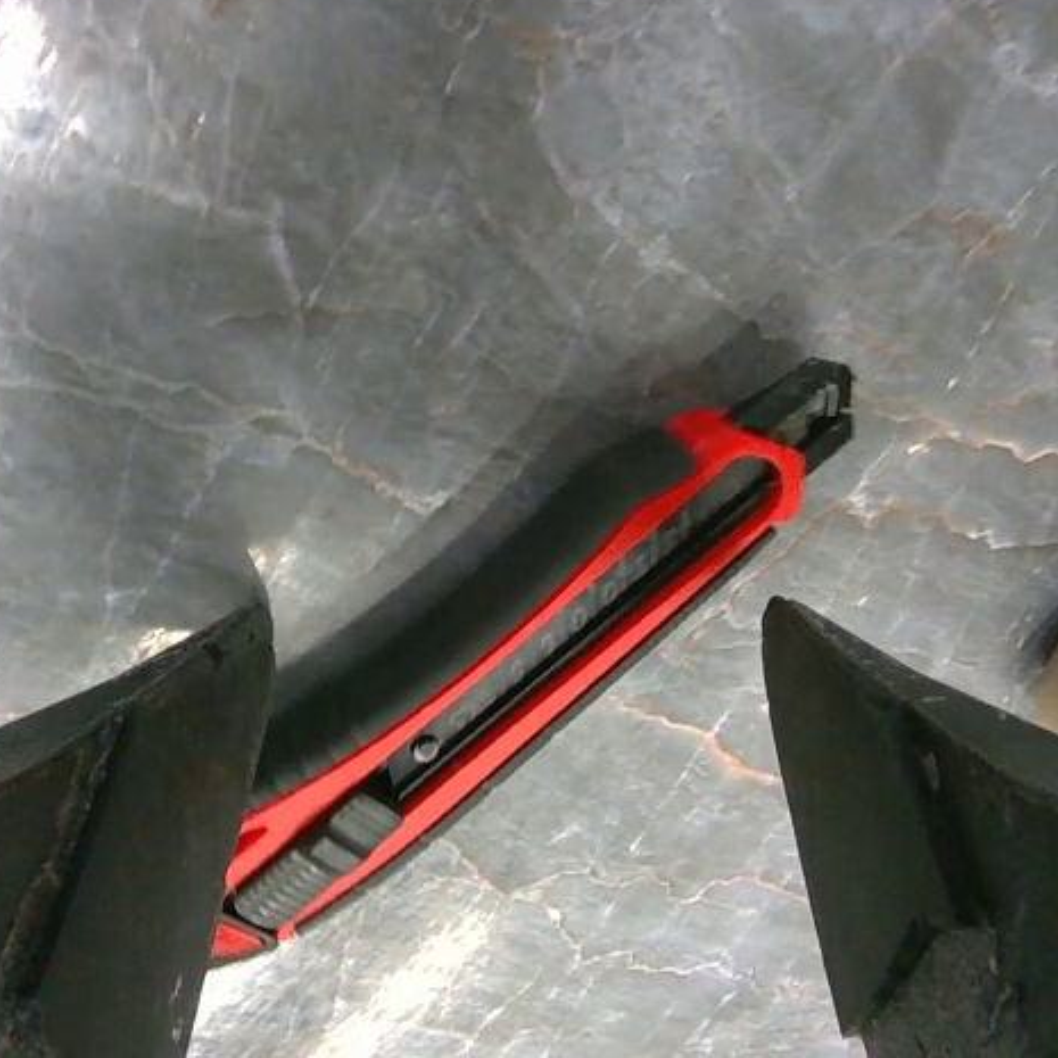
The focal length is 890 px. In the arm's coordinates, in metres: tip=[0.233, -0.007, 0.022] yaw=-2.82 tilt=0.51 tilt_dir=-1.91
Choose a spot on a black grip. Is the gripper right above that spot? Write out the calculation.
Black grip: at (447, 638)
Where the gripper would land: (512, 627)
Offset right in the picture ≈ -0.011 m
Offset up in the picture ≈ -0.004 m
Picture right, in the arm's axes = (cos(yaw), sin(yaw)) = (cos(-2.82), sin(-2.82)) = (-0.949, -0.316)
Picture up, in the arm's axes = (-sin(yaw), cos(yaw)) = (0.316, -0.949)
Move = offset right × picture right + offset up × picture up = -0.011 × (-0.949, -0.316) + (-0.004) × (0.316, -0.949) = (0.009, 0.007) m
Goal = tip + move = (0.233, -0.007) + (0.009, 0.007) = (0.242, 0.000) m
Distance to move = √(0.009² + 0.007²) = 0.011 m
Lined up (within 0.02 m)? 0.011 < 0.02, so yes
